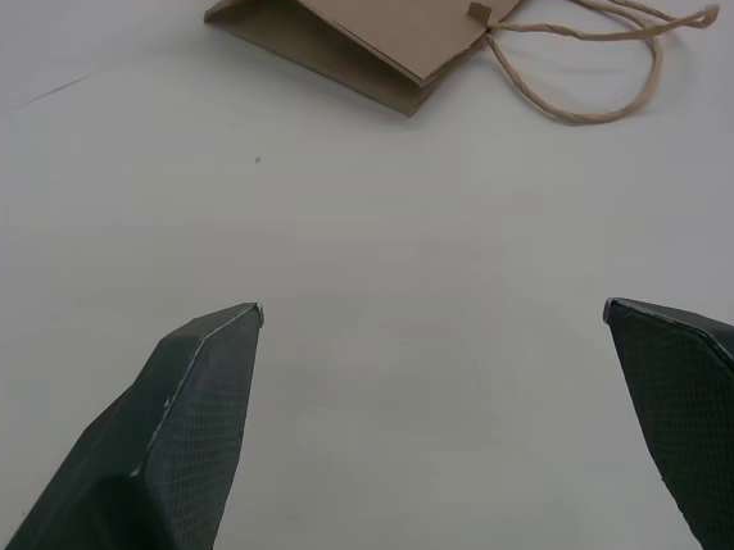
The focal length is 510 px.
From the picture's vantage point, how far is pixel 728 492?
65 mm

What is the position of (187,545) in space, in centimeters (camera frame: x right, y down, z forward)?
(-2.3, 3.4, 6.4)

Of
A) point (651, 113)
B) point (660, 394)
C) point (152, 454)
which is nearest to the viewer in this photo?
point (152, 454)

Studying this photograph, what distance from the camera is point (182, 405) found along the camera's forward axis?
65mm

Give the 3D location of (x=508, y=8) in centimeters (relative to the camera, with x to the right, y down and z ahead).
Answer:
(7.3, -13.8, 25.8)

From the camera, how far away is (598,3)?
0.272 m

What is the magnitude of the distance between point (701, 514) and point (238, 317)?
0.255 ft

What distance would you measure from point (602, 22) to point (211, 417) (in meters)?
0.288

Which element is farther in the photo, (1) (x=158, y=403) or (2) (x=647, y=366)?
(2) (x=647, y=366)

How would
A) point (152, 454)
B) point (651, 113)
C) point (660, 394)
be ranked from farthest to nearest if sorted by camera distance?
point (651, 113) > point (660, 394) > point (152, 454)

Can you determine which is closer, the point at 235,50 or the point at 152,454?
the point at 152,454

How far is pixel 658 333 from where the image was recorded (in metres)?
0.081

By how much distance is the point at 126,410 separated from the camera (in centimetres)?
6.2

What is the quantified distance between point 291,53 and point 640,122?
0.540 ft

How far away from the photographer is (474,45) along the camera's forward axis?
245mm

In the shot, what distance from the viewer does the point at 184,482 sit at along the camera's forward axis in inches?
2.50

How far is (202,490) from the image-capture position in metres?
0.069

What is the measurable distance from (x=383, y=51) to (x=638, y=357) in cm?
17.4

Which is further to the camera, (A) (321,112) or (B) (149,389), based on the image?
(A) (321,112)

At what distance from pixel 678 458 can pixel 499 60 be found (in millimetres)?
209

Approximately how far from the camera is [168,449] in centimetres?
6.1

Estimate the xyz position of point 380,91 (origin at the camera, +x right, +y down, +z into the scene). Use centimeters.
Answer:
(0.6, -8.3, 22.8)

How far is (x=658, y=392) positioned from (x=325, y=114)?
185mm
